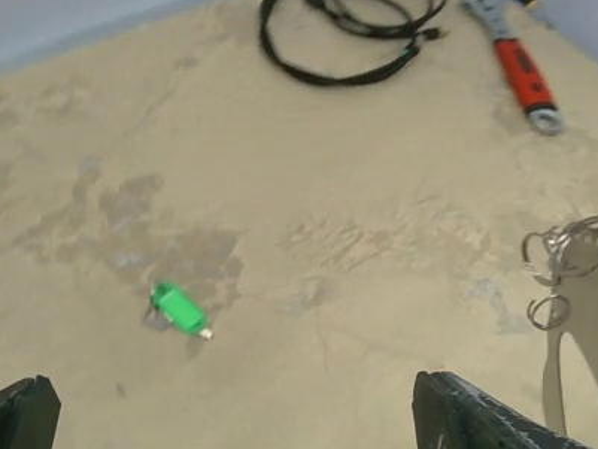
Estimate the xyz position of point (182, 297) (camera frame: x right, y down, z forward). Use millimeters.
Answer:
(-87, 55, 472)

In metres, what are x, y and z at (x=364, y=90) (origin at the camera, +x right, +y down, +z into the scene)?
(0.065, -0.132, 0.654)

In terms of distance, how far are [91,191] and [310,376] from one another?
235 millimetres

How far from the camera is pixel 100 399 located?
419 mm

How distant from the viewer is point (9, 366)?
42.2cm

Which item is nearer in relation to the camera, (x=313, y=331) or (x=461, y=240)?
(x=313, y=331)

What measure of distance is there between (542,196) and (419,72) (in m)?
0.184

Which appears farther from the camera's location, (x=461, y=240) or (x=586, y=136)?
(x=586, y=136)

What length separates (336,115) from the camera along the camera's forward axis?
0.625m

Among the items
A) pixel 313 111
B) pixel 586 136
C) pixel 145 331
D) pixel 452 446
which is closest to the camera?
pixel 452 446

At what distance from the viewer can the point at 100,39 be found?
0.641 m

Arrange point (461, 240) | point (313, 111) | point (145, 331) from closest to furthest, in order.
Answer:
point (145, 331), point (461, 240), point (313, 111)

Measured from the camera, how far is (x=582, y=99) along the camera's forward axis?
2.303 ft

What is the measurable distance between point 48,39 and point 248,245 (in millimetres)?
311

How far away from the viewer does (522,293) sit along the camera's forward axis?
53.1cm

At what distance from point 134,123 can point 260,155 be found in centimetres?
11.7

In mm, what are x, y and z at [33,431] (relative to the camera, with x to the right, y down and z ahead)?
(-53, 42, 123)

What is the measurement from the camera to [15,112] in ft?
1.856

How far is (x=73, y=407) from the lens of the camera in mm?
412

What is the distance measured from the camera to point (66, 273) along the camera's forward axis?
473 mm

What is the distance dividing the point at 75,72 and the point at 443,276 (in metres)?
0.387

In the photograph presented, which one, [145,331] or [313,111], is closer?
[145,331]

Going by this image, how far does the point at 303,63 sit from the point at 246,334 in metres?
0.317
